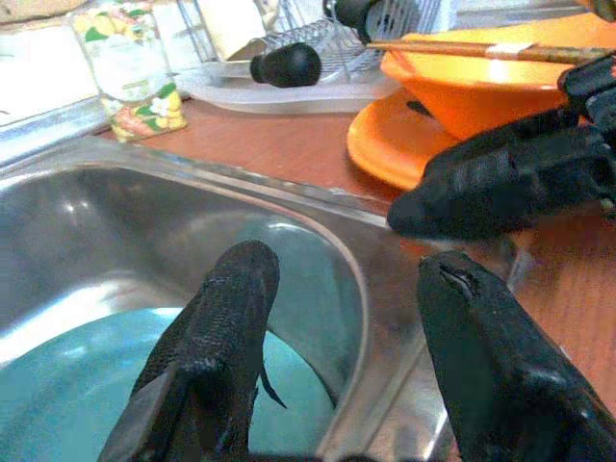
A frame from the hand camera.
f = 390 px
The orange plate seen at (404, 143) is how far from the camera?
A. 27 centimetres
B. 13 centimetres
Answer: A
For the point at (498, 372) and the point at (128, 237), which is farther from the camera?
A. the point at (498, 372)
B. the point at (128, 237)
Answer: B
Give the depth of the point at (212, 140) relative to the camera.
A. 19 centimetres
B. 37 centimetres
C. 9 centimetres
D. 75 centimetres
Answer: B
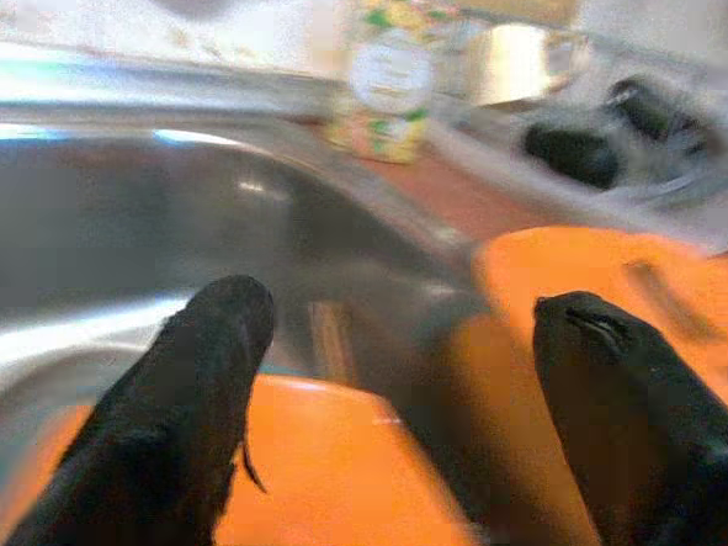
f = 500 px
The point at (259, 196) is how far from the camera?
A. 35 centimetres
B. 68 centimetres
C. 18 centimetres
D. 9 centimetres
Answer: A
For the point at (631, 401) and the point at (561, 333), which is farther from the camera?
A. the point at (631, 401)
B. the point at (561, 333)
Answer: B
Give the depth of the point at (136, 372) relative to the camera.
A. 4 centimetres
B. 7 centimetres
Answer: B
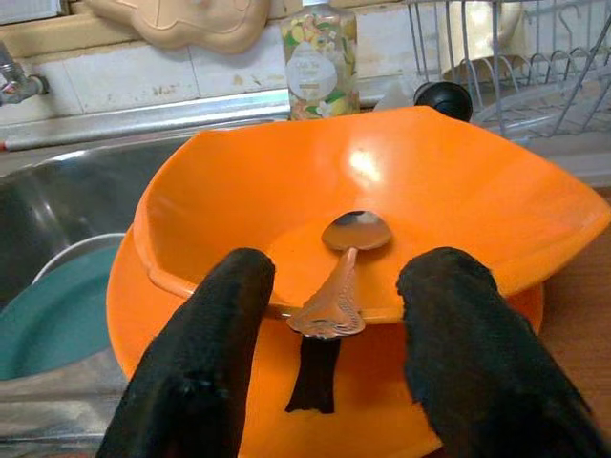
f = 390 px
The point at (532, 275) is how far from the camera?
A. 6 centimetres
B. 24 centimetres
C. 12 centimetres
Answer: C
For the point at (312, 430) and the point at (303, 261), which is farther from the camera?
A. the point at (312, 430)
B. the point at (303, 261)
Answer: B
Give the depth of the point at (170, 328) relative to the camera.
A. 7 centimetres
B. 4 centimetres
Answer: A
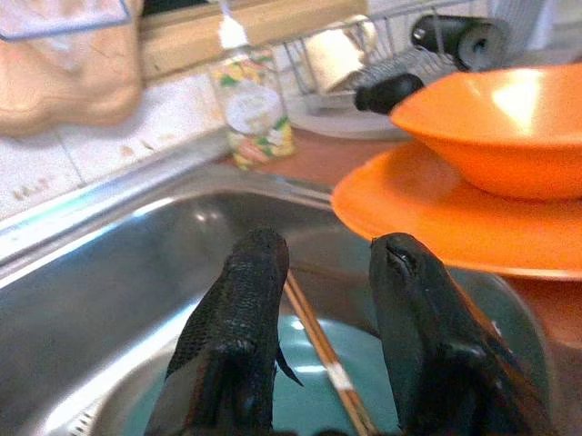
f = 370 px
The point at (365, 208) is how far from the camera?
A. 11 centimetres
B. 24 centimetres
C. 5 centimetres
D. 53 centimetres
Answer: B
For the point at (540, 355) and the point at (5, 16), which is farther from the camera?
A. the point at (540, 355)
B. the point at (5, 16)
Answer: B
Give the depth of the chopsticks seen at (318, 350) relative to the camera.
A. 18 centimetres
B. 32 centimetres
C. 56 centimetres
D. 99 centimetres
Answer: B
